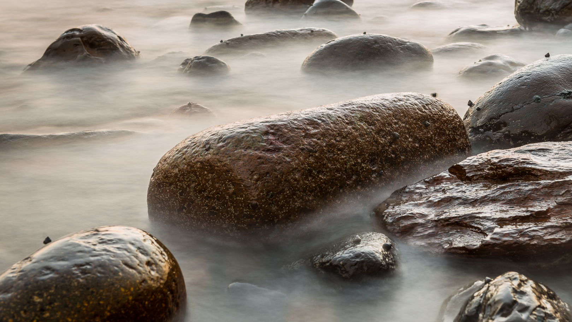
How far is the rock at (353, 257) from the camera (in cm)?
234.2
